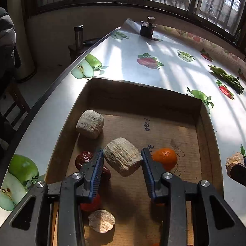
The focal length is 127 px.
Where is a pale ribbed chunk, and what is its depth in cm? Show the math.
Position in the image: (123, 156)
Edge pixels: (108, 142), (136, 170)
Apparent size = √((136 − 108)² + (170 − 142)²) = 40 px
Real size ≈ 3.4 cm
Distance from the camera = focal length × real size ÷ apparent size = 127 × 3.4 ÷ 40 = 10.8 cm
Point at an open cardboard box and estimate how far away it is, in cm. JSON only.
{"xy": [203, 127], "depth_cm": 17.9}
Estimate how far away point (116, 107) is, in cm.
20.5
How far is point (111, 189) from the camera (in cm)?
13.3
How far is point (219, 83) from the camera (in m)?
0.32
